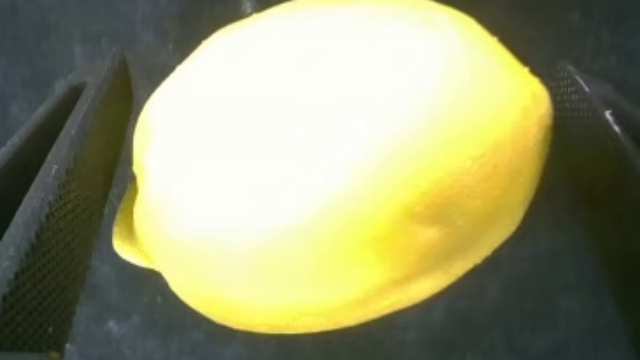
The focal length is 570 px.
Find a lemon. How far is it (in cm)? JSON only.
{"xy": [342, 132], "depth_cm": 9.4}
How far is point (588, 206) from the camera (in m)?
0.109
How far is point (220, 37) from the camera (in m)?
0.109
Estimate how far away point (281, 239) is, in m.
0.092
